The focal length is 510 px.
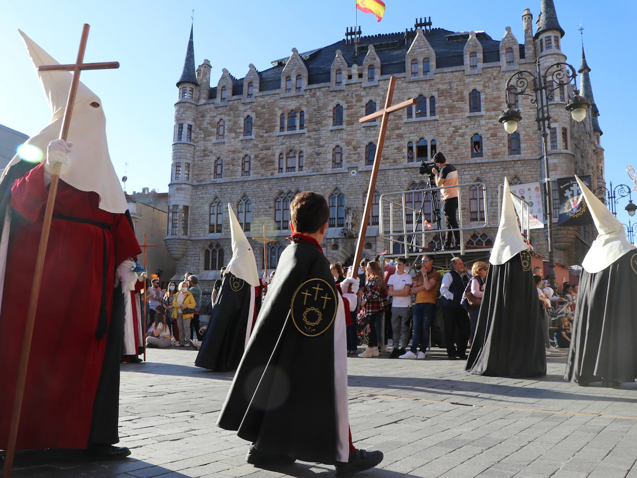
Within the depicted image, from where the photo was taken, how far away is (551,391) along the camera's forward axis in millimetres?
5555

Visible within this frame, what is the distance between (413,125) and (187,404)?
27791mm

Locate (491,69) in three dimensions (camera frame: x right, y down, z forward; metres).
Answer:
(9.94, -9.71, 29.41)

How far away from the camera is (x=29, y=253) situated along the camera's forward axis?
115 inches

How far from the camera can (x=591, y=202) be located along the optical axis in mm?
6126

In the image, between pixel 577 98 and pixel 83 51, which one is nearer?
pixel 83 51

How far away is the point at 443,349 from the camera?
1172 cm

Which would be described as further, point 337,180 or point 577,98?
point 337,180

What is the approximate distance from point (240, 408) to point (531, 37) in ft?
104

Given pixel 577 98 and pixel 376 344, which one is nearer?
pixel 376 344

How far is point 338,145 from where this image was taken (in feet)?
104

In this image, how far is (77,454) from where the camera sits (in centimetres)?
293

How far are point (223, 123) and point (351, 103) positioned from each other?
9.18 meters

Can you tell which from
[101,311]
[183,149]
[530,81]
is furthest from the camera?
[183,149]

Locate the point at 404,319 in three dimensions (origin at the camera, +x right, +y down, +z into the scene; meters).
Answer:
(1.63, 1.53, 9.74)

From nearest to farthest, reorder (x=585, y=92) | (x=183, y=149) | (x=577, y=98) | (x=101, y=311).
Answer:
1. (x=101, y=311)
2. (x=577, y=98)
3. (x=183, y=149)
4. (x=585, y=92)

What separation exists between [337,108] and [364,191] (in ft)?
19.9

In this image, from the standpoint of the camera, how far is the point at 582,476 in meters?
2.67

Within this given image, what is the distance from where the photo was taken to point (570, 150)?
27703 mm

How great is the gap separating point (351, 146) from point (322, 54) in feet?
31.7

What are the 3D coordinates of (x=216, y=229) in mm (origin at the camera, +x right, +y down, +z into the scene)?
(-6713, -602, 33906)

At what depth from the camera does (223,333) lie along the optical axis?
24.7ft

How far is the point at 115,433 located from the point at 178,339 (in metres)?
11.5
